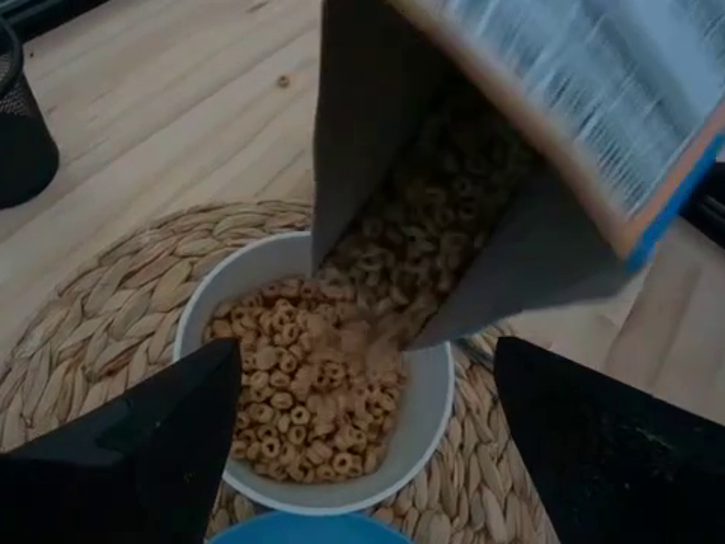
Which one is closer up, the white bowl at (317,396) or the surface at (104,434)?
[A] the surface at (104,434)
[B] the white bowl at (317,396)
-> [A] the surface at (104,434)
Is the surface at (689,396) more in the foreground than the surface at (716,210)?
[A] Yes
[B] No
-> [A] Yes
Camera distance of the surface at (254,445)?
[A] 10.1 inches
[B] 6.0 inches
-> [A] 10.1 inches
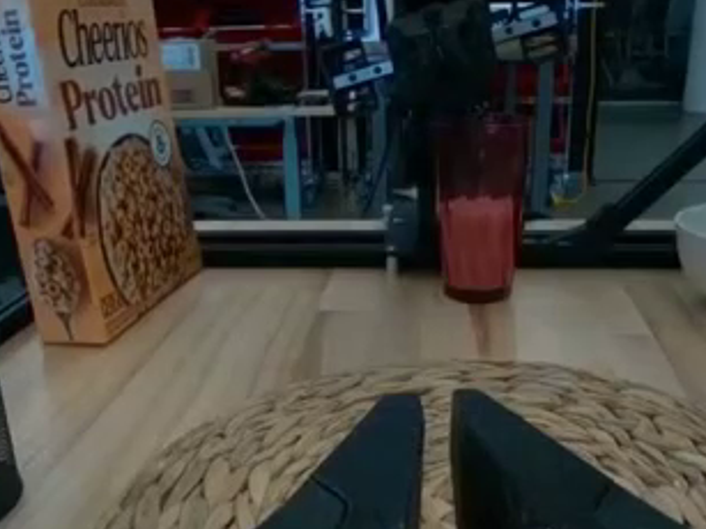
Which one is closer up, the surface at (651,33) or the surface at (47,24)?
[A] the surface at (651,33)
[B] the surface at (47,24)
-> [B] the surface at (47,24)
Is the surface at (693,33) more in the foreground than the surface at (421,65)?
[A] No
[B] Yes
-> [A] No
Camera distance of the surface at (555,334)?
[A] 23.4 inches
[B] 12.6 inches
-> [A] 23.4 inches
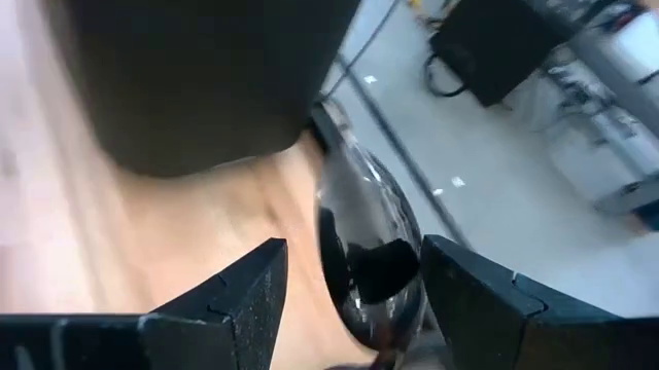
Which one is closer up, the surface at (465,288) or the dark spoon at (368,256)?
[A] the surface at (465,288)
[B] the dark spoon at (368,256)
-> [A] the surface at (465,288)
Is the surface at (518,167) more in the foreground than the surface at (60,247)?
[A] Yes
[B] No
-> [B] No
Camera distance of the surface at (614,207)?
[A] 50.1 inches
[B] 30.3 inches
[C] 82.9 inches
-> [C] 82.9 inches
